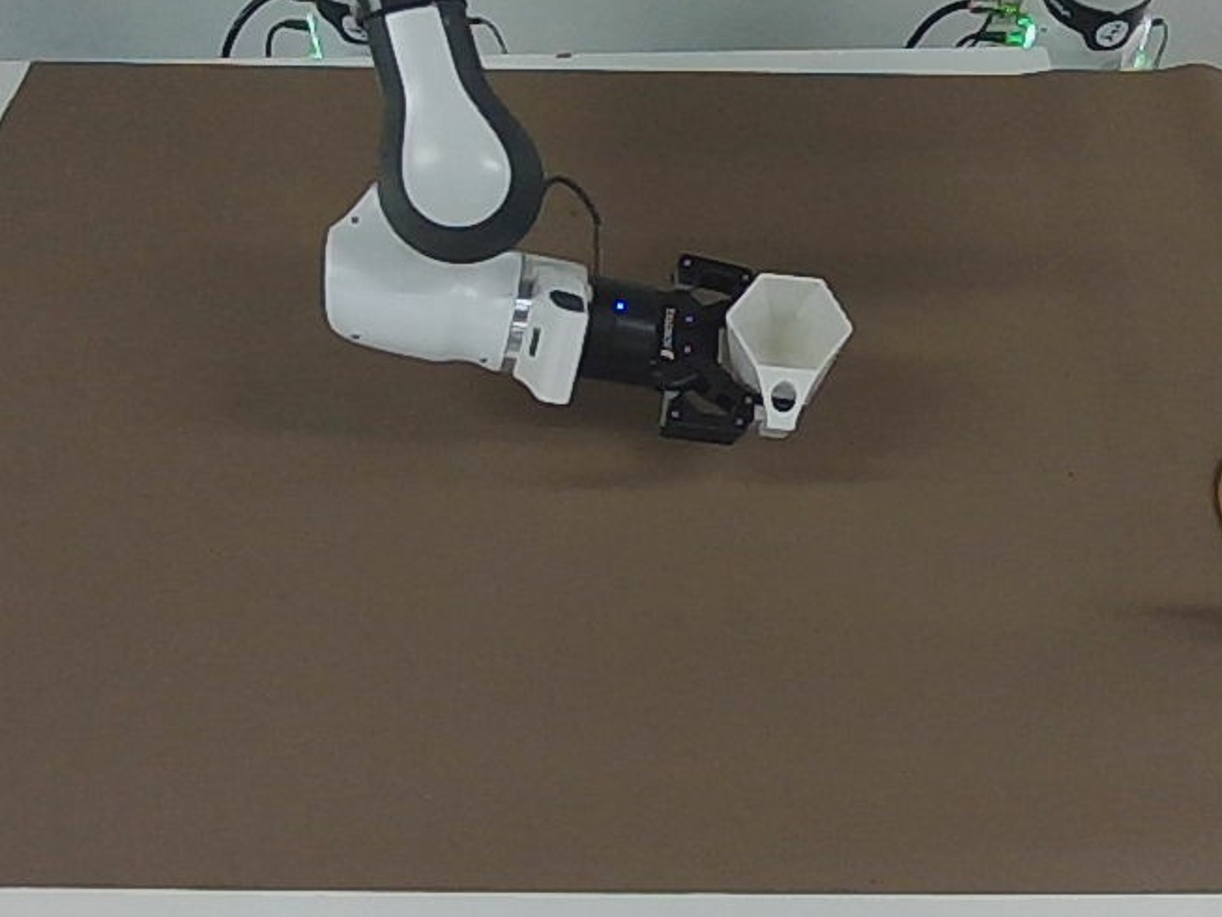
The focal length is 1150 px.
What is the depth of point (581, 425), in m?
0.99
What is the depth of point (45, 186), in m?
1.14
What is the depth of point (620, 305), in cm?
80.8
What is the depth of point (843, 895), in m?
0.78
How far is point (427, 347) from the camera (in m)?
0.78
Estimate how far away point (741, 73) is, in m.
1.25
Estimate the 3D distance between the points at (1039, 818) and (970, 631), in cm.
13.9
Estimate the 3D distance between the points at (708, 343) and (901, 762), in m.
0.33
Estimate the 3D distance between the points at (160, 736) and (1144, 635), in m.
0.74
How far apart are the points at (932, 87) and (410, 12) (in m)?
0.69
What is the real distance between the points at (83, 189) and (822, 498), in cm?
78.3
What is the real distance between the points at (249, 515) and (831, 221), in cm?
58.4
